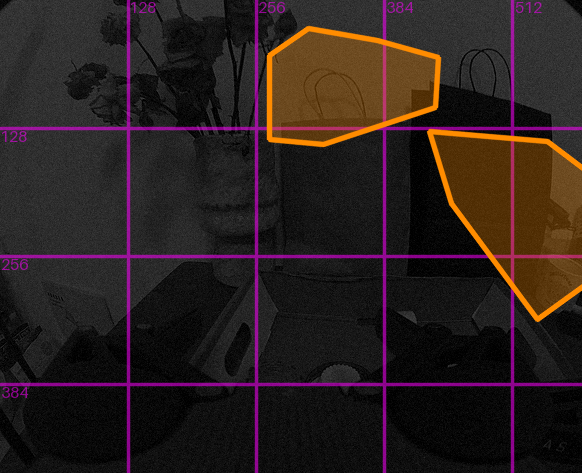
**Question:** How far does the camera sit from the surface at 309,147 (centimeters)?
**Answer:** Its depth is about 41.2 cm.

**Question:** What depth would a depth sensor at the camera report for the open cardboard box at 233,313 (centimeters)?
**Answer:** The camera is 25.9 cm from the open cardboard box at 233,313.

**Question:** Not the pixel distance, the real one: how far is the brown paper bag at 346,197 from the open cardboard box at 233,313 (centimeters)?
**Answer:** My estimate is 25.0 cm.

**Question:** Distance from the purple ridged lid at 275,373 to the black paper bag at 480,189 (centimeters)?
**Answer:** Somewhere around 37.2 cm.

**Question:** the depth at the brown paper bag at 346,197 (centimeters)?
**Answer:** About 40.9 cm from the camera.

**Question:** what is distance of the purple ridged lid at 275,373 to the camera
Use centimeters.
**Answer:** Looks like 23.6 cm.

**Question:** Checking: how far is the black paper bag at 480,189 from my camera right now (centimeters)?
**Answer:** 32.7 cm or so.

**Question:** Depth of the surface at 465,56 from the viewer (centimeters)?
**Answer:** 33.8 cm.

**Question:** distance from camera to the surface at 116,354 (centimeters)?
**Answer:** That's 7.9 cm.

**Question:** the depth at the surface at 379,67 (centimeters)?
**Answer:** The depth is 38.2 cm.

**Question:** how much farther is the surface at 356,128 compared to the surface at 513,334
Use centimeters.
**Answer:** 16.2 cm, approximately.

